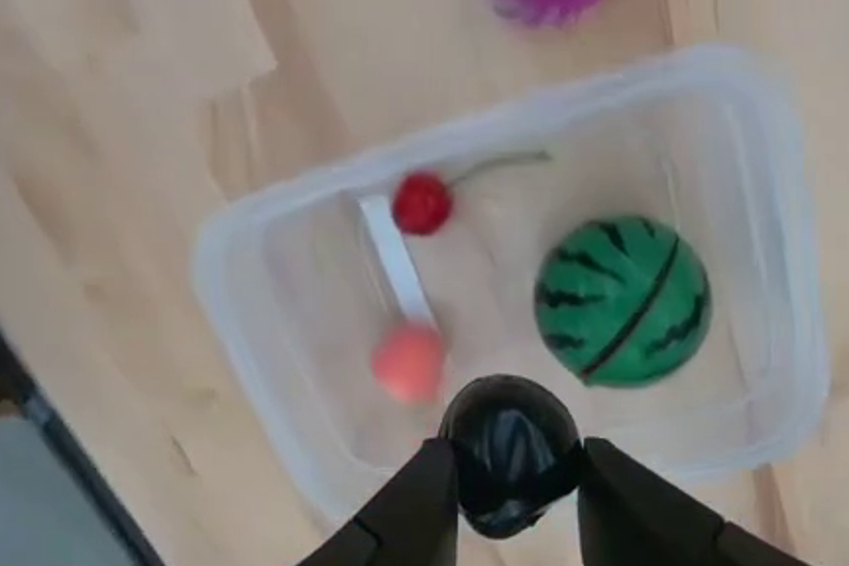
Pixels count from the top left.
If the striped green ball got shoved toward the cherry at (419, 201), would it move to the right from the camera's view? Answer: No
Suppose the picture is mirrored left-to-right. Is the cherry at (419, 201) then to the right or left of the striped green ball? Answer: Right
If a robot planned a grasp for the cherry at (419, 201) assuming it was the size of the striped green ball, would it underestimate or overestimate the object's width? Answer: Overestimate
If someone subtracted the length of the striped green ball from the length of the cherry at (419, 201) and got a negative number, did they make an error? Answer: No
